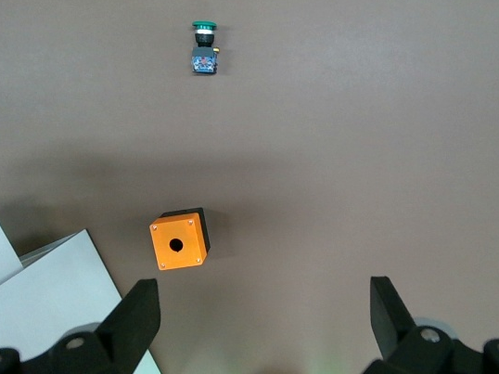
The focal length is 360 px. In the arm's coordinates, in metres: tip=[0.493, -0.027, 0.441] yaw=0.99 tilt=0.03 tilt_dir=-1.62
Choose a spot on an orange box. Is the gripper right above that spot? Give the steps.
Orange box: at (178, 234)
Spot straight below the gripper: (287, 152)
Offset right in the picture ~ -0.174 m
Offset up in the picture ~ -0.121 m
Picture right, in the arm's axes = (cos(yaw), sin(yaw)) = (cos(0.99), sin(0.99)) = (0.549, 0.836)
Picture up, in the arm's axes = (-sin(yaw), cos(yaw)) = (-0.836, 0.549)
Move = offset right * picture right + offset up * picture up = -0.174 * (0.549, 0.836) + (-0.121) * (-0.836, 0.549) = (0.006, -0.212) m
New position = tip + move = (0.493, -0.027) + (0.006, -0.212) = (0.499, -0.239) m
Distance to move = sqrt(0.006**2 + (-0.212)**2) = 0.212 m
Lined up (within 0.02 m)? 0.212 >= 0.02, so no
